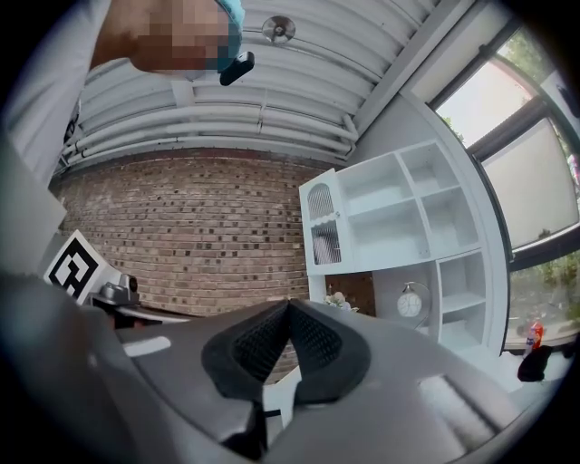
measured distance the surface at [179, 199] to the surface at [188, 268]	0.598 m
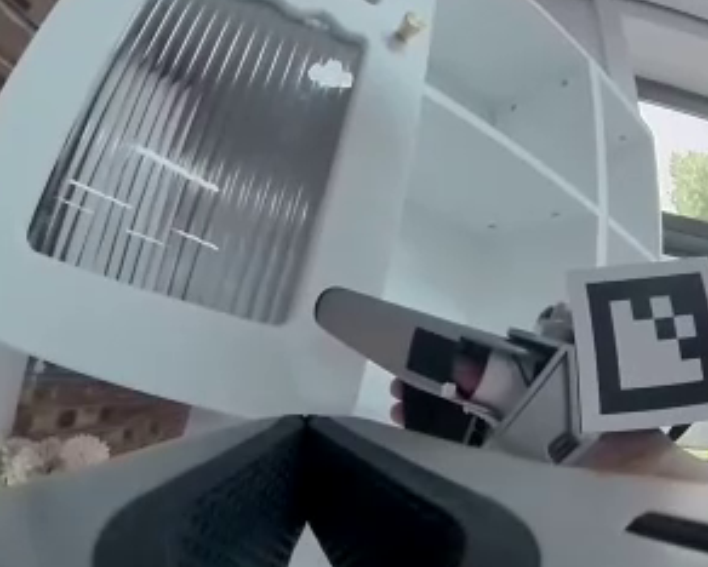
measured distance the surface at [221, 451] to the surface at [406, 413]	0.169 m
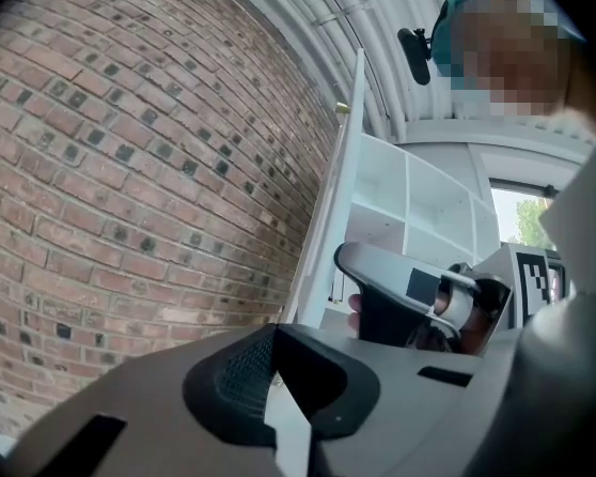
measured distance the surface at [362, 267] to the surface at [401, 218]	0.489 m
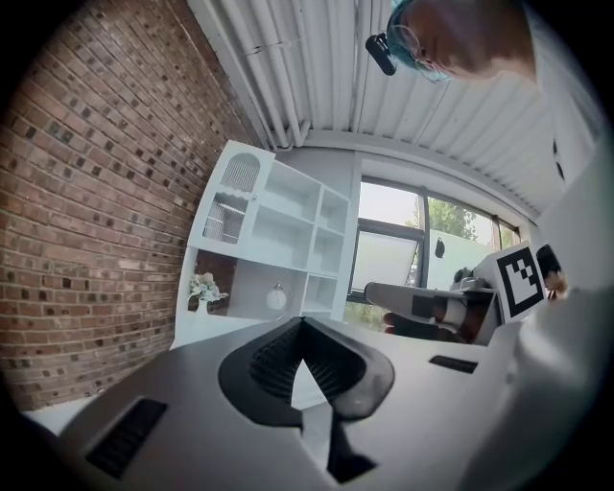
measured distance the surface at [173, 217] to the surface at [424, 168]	2.505 m
